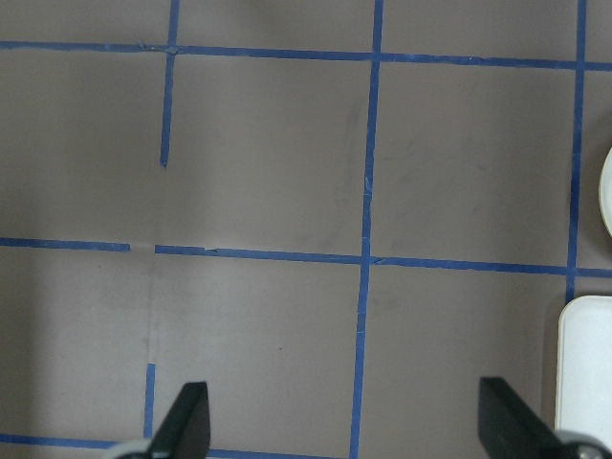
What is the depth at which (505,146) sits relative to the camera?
513 millimetres

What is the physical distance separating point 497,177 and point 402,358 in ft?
0.78

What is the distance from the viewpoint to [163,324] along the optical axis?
1.734 ft

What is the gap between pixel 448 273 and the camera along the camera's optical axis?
51.6cm

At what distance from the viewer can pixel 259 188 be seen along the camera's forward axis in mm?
524

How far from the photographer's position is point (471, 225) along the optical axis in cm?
51.5

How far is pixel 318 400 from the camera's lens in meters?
0.52

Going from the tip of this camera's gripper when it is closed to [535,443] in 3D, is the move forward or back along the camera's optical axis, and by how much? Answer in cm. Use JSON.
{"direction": "back", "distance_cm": 5.0}

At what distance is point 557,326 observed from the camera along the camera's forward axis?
0.51m

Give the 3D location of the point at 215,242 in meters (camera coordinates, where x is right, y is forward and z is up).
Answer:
(-0.109, 0.526, -0.015)

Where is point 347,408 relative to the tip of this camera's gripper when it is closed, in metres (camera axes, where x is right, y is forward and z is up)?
(0.035, 0.361, -0.152)

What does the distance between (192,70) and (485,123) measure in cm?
34.8

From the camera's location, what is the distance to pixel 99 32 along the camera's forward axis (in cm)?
53.1

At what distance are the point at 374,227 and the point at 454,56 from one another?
0.716 feet

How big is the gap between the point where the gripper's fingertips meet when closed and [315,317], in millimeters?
365

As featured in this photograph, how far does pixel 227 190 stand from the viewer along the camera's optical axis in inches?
20.67

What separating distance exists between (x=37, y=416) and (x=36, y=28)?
470mm

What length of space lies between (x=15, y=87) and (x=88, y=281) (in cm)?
25.1

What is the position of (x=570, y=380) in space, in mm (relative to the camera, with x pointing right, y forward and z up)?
(300, 507, -173)

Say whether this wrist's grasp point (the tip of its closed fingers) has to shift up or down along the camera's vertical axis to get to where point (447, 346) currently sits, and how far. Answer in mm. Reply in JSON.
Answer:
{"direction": "down", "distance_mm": 78}

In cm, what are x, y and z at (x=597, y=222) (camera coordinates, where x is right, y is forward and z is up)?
(33.2, 50.9, 0.8)

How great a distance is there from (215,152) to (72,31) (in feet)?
0.75
